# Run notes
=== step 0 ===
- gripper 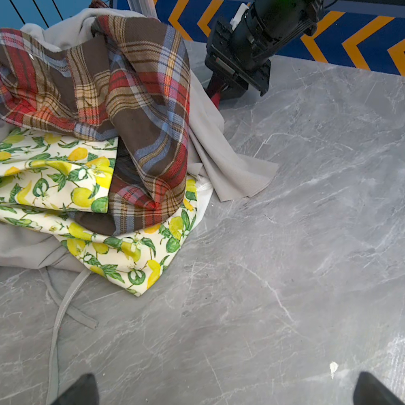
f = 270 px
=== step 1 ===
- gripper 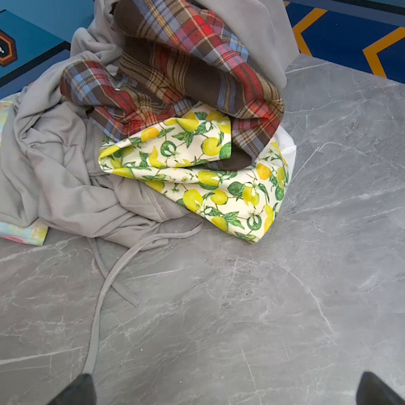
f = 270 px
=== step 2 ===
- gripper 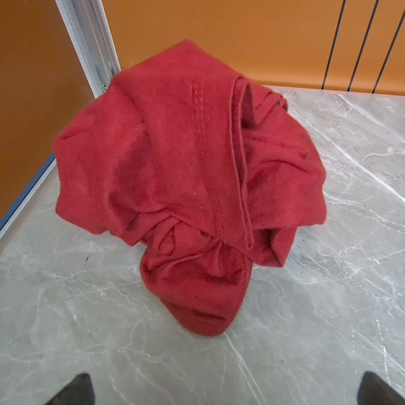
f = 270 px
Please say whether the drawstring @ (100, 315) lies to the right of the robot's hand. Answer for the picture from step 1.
No.

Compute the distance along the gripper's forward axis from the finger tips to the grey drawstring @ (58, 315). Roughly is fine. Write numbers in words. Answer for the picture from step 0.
Seventeen centimetres.

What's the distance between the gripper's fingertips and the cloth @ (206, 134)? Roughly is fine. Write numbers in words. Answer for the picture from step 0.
Thirty centimetres.

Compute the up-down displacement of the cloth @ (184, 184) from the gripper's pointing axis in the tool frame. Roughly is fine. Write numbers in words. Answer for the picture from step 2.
Up: four centimetres.

